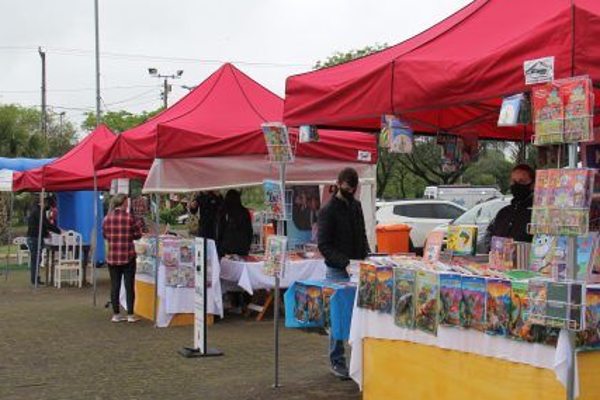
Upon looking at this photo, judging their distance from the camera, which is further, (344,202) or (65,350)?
(65,350)

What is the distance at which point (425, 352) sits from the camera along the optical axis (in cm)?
534

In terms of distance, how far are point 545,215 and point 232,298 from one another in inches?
348

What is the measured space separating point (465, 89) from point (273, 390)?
11.0ft

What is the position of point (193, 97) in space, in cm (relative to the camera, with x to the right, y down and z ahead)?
(-152, -146, 1183)

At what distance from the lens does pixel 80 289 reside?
668 inches

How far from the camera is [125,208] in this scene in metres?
11.4

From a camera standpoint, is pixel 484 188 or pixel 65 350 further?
pixel 484 188

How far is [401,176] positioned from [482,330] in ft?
134

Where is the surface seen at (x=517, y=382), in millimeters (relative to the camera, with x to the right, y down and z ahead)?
(1203, 1010, 4479)

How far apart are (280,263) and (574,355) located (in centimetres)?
343

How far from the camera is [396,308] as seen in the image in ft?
18.3

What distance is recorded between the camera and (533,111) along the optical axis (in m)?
4.32

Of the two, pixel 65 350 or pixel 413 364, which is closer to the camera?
pixel 413 364

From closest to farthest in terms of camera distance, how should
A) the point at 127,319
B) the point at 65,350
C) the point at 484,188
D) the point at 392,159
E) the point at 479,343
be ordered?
1. the point at 479,343
2. the point at 65,350
3. the point at 127,319
4. the point at 484,188
5. the point at 392,159

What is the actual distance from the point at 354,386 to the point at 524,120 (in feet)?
11.1

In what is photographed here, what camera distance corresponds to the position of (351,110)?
612 centimetres

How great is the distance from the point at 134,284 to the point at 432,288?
7.39 metres

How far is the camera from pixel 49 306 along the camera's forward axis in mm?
13801

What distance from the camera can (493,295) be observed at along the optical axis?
462 centimetres

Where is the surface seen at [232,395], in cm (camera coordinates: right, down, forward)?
(-56, 164, 693)

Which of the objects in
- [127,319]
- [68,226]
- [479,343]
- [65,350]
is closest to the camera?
[479,343]

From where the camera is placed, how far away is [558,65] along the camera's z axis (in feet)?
13.9
